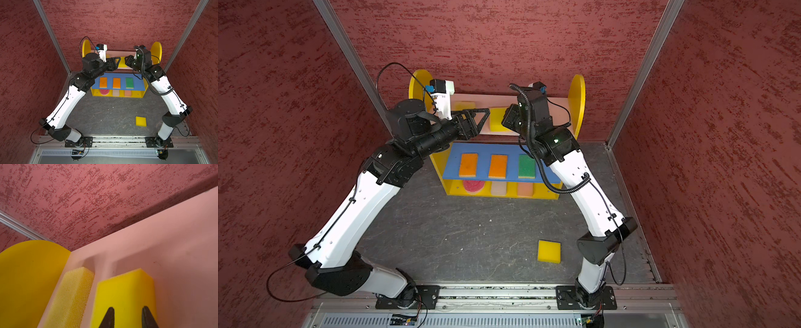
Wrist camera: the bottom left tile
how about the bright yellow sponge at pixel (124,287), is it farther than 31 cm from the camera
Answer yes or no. no
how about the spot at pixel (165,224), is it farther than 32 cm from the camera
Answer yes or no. no
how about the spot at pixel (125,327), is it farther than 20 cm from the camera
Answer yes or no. no
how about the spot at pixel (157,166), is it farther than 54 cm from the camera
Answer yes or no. no
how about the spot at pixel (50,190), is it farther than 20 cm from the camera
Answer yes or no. yes
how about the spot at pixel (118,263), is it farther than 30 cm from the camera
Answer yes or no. no
